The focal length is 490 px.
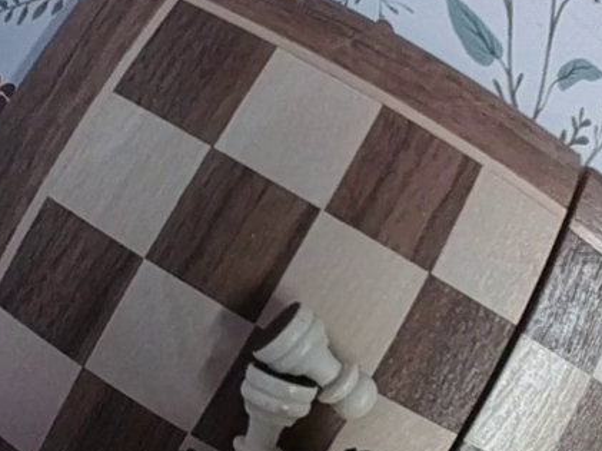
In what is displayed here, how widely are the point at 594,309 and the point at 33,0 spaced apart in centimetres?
20.0

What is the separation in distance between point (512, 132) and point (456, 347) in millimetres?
57

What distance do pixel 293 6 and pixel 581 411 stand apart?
13.3 cm

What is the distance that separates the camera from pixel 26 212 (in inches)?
4.21

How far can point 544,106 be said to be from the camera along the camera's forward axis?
0.15m

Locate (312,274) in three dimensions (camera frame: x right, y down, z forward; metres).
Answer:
(0.003, 0.011, 0.111)

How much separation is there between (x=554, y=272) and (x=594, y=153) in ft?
0.20

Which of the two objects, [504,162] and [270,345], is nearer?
[270,345]

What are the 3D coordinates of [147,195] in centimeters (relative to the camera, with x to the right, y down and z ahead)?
(-3.6, -0.7, 11.0)

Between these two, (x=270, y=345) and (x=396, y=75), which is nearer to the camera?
(x=270, y=345)

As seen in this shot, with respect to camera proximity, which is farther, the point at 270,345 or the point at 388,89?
the point at 388,89

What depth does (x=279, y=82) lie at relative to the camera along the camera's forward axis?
0.12 meters

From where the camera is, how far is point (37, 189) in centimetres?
10.8

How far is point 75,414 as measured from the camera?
0.10m

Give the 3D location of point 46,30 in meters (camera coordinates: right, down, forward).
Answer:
(-0.083, -0.065, 0.137)

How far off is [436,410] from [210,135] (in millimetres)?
85

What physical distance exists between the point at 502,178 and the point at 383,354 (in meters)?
0.05

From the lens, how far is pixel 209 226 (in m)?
0.11

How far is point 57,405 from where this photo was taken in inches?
4.04

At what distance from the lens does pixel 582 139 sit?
0.488ft

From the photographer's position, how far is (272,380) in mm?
93
